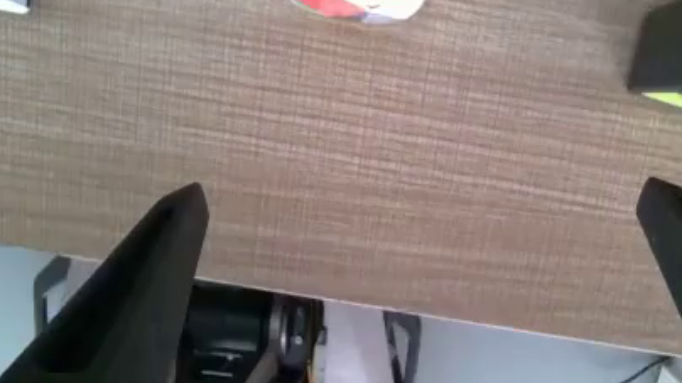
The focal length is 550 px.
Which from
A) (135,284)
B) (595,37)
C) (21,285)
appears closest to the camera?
(135,284)

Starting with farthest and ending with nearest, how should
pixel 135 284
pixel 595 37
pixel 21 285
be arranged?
pixel 21 285, pixel 595 37, pixel 135 284

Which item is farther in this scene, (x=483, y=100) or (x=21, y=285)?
(x=21, y=285)

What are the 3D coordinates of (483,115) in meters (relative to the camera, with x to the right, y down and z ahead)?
(0.062, -0.033, 0.235)

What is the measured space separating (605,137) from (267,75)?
0.488 ft

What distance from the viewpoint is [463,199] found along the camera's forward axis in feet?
0.789

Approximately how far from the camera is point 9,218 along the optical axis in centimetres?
26.3

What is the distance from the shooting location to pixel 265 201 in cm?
25.0

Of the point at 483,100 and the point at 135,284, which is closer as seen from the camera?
the point at 135,284

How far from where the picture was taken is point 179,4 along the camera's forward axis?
0.243 m

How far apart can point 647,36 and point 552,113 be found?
0.154 feet

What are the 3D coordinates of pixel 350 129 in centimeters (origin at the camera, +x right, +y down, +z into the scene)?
(0.4, -2.7, 24.2)

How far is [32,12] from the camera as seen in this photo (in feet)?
0.820

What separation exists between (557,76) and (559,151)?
0.032m

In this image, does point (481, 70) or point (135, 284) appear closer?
point (135, 284)

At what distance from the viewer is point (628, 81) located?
0.737 ft

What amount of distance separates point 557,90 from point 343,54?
0.304 feet

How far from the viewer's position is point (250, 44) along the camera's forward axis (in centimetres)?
24.2

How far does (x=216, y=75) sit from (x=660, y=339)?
0.236 m

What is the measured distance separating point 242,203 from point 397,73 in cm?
9.0

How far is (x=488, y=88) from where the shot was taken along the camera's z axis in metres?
0.233

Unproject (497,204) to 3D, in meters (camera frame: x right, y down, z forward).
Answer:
(0.070, 0.006, 0.239)

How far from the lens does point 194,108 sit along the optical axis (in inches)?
9.75
